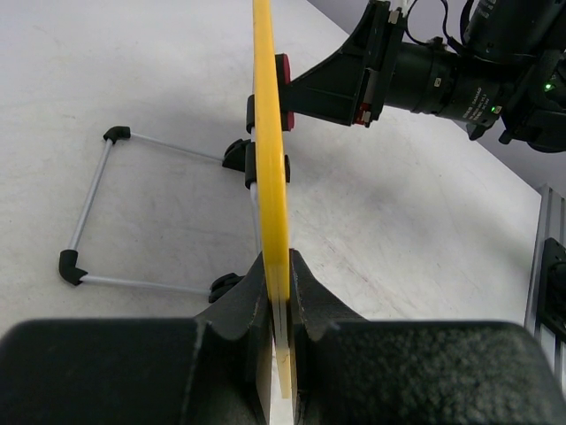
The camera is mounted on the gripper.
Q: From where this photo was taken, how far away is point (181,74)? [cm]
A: 41.5 cm
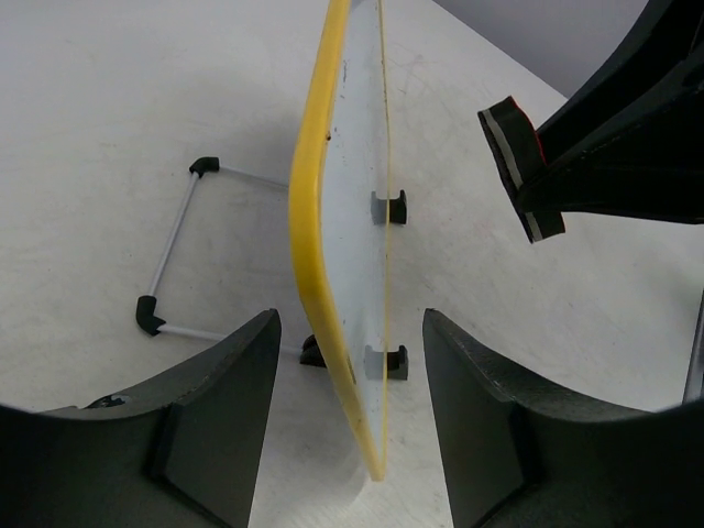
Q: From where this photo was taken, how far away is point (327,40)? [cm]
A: 11.1 cm
